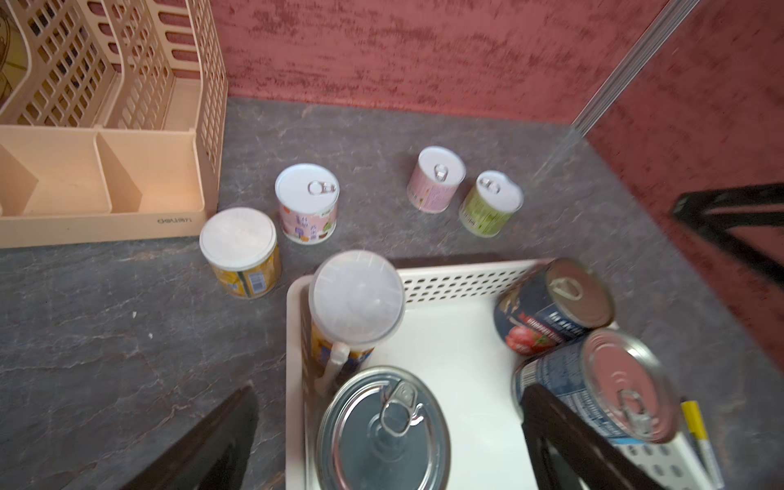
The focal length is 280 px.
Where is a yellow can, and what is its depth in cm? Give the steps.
Pixel: (238, 239)
Edge pixels: (222, 211), (268, 290)
Size in pixels = √((268 − 222)² + (290 − 211)²) = 91 px
True size ≈ 9.1 cm
Distance = focal length × true size / size in pixels = 280 × 9.1 / 91 = 28.0 cm
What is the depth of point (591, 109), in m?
0.725
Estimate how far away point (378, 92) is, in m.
0.576
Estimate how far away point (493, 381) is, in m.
0.320
